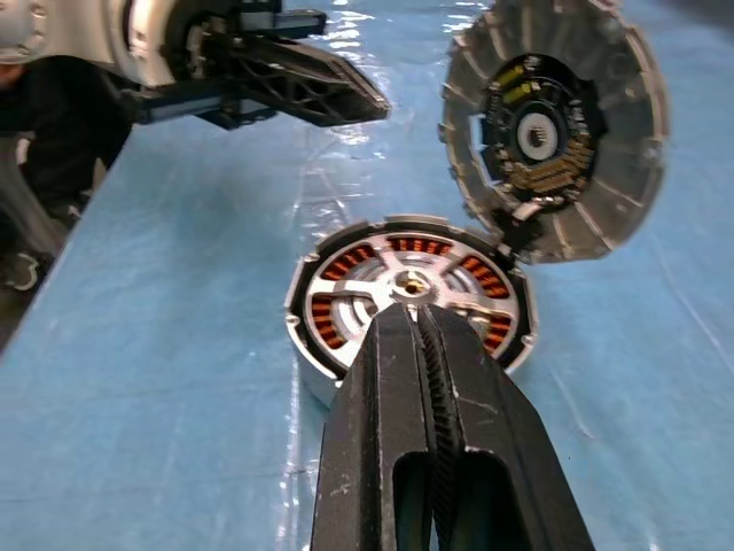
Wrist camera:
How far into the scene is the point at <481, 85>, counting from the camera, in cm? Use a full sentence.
Relative to the camera, the point at <481, 85> sits at a depth of 16 cm.
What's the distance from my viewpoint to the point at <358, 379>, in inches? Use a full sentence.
From the lens, the point at <358, 379> is about 3 in away.
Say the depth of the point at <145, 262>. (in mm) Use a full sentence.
In this image, the depth of the point at <145, 262> is roughly 237 mm.
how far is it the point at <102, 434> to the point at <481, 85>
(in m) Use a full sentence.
The segment joining the point at <102, 434> and the point at <481, 85> has a length of 0.19 m.
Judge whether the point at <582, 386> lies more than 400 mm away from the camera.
No.
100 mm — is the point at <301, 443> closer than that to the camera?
No.
